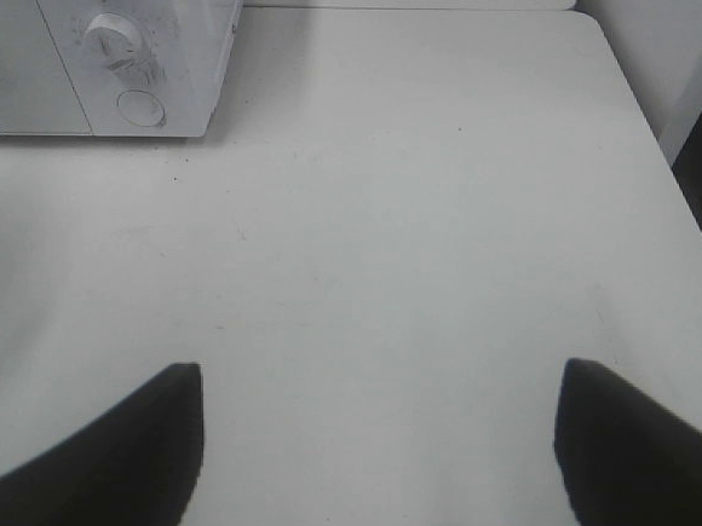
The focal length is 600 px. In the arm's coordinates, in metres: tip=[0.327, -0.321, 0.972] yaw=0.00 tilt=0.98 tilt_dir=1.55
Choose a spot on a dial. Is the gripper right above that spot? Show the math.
Dial: pixel (109, 35)
Spot straight below the gripper: below the image
Gap right in the image ≈ -0.177 m
Gap up in the image ≈ 0.322 m
Image right, in the arm's axes = (cos(yaw), sin(yaw)) = (cos(0.00), sin(0.00)) = (1.000, 0.000)
Image up, in the arm's axes = (-sin(yaw), cos(yaw)) = (0.000, 1.000)
Move = gap right × image right + gap up × image up = -0.177 × (1.000, 0.000) + 0.322 × (0.000, 1.000) = (-0.177, 0.322) m
Goal = tip + move = (0.327, -0.321) + (-0.177, 0.322) = (0.150, 0.001) m
Length of the move = √((-0.177)² + 0.322²) = 0.367 m
Lined up (within 0.02 m)? 0.367 ≥ 0.02, so no
